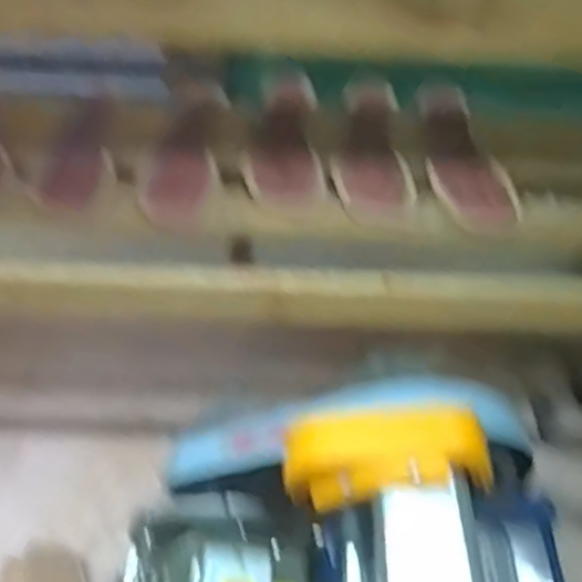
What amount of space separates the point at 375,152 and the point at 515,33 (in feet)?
0.909

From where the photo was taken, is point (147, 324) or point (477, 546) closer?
point (477, 546)

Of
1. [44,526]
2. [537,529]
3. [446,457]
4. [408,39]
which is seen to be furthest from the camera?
[44,526]

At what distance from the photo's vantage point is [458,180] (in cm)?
57.2

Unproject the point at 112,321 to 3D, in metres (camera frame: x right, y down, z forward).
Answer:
(-0.244, 0.042, 0.848)

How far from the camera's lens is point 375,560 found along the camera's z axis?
450 mm

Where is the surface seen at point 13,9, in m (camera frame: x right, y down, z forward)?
(-0.155, -0.158, 0.348)

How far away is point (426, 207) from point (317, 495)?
0.266 m

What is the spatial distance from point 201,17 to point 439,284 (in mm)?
287

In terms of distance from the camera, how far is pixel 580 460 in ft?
2.562

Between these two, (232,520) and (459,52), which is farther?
(232,520)

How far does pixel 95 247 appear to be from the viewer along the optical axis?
53.9cm

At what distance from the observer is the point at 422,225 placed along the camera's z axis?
1.796 ft

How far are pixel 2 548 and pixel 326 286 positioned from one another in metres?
0.478

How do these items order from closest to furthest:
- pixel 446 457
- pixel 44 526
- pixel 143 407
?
pixel 446 457 → pixel 44 526 → pixel 143 407

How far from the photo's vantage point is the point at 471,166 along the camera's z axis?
22.74 inches

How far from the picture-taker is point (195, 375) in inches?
33.05

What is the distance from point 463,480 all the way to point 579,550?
1.220 ft

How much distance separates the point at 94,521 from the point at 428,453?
1.450 ft

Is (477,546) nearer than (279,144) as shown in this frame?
Yes

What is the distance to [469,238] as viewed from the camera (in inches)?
21.02

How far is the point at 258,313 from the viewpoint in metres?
0.506

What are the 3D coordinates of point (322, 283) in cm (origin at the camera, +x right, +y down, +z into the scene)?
(2.5, -0.6, 50.1)
